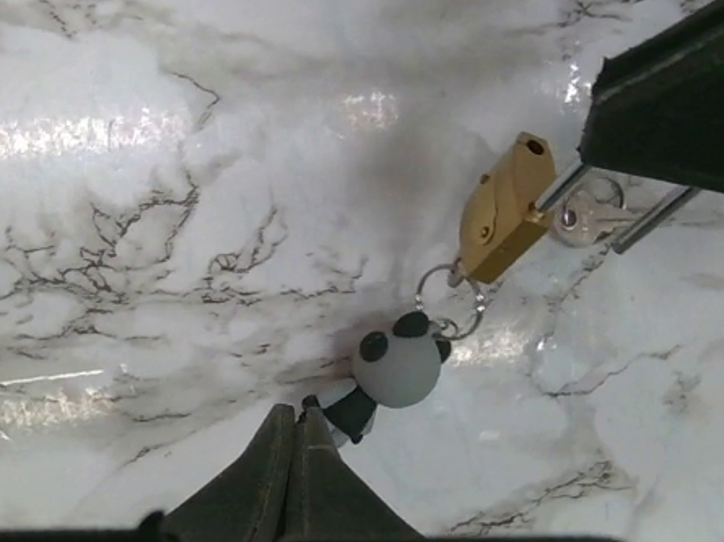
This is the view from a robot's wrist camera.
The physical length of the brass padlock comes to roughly 3.8 cm.
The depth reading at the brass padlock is 15.4 cm.
